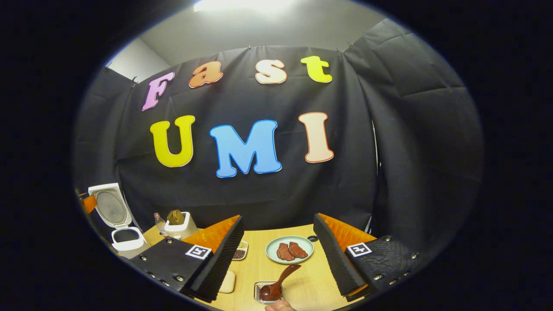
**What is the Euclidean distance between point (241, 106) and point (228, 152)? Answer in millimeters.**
~291 mm

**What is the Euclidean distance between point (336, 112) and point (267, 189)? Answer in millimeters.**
~629 mm

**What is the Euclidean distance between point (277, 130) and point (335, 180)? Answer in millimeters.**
~449 mm

